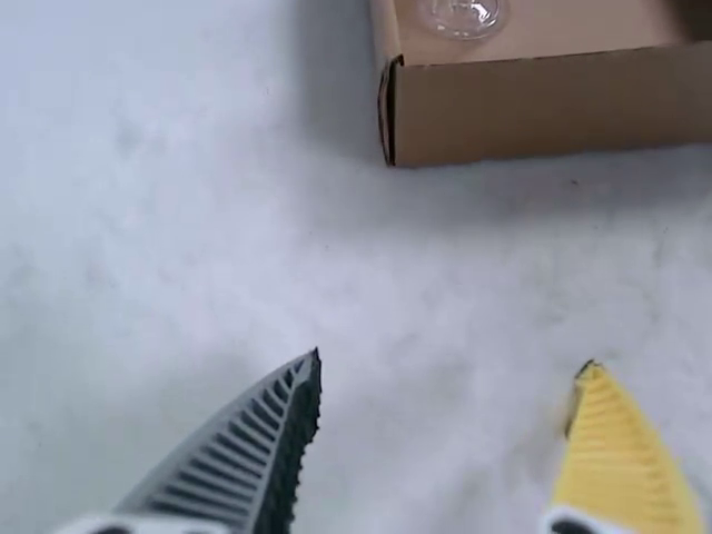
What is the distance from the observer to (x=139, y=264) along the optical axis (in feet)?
0.58

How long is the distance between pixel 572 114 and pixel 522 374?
0.09 metres

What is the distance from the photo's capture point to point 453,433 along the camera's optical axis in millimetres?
151

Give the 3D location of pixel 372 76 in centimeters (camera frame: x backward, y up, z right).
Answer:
(-19.9, 7.6, 0.6)

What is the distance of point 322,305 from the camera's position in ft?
0.55

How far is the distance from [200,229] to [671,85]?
0.16 metres

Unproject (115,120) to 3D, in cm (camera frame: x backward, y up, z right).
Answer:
(-20.0, 5.8, -9.6)

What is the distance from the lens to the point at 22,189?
0.19m

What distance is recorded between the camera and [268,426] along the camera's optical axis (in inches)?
3.80

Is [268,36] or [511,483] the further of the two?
[268,36]

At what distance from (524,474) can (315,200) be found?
0.364 ft

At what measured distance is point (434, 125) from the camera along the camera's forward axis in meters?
0.16

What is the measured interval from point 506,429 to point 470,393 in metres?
0.01

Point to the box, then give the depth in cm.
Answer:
(534,100), 15.3 cm

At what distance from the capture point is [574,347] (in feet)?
0.52

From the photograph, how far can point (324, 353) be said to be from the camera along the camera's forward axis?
0.529 feet
